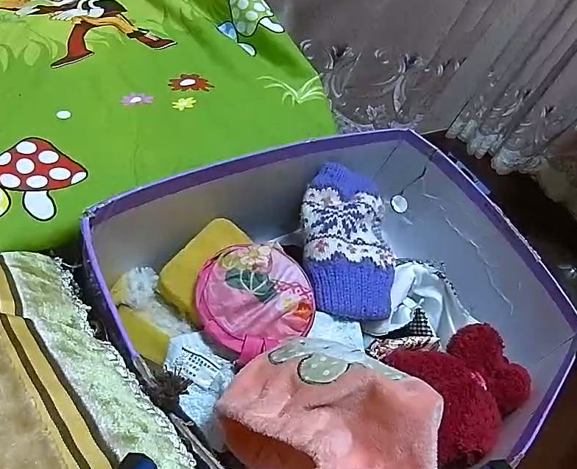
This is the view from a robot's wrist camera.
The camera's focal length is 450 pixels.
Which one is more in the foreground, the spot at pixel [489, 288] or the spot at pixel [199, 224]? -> The spot at pixel [199, 224]
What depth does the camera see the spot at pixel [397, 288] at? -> 34 cm
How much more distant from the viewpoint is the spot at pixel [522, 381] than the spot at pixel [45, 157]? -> 4 cm
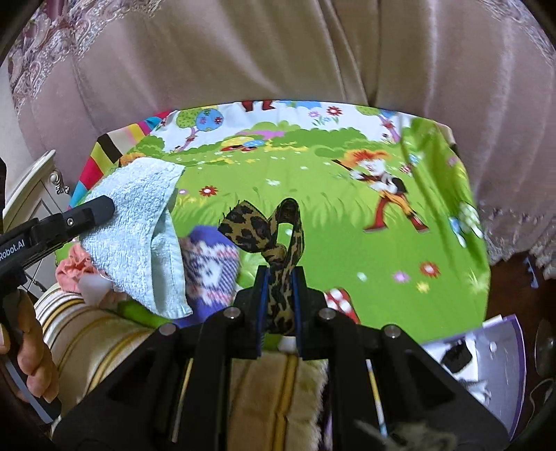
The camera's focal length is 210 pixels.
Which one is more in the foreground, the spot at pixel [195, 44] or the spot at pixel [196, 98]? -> The spot at pixel [195, 44]
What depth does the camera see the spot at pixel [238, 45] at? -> 43 cm
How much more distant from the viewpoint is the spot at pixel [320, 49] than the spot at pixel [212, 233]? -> 18 cm
